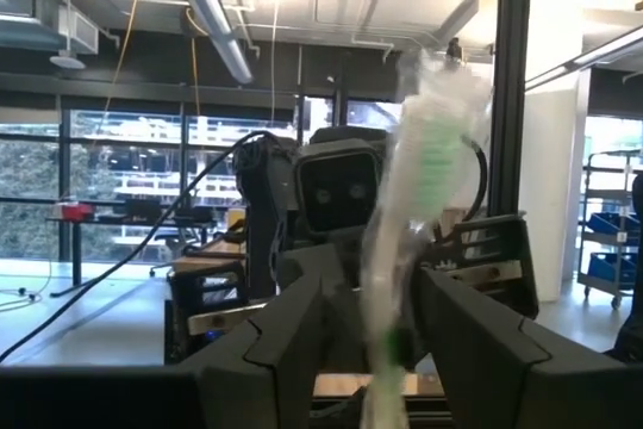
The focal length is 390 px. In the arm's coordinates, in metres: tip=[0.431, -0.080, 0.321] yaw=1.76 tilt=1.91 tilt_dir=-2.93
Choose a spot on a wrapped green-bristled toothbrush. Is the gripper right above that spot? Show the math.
Wrapped green-bristled toothbrush: pixel (416, 203)
Spot straight below the gripper: (376, 285)
Gap right in the picture ≈ 0.008 m
Gap up in the picture ≈ -0.010 m (as if seen from straight overhead; perspective puts the point's pixel above the landing spot)
Picture right, in the arm's axes = (cos(yaw), sin(yaw)) = (cos(1.76), sin(1.76)) = (-0.188, 0.982)
Picture up, in the arm's axes = (-sin(yaw), cos(yaw)) = (-0.982, -0.188)
Move = gap right × picture right + gap up × picture up = 0.008 × (-0.188, 0.982) + (-0.010) × (-0.982, -0.188) = (0.008, 0.010) m
Goal = tip + move = (0.431, -0.080) + (0.008, 0.010) = (0.439, -0.070) m
Length of the move = √(0.008² + 0.010²) = 0.013 m
Lined up (within 0.02 m)? 0.013 < 0.02, so yes
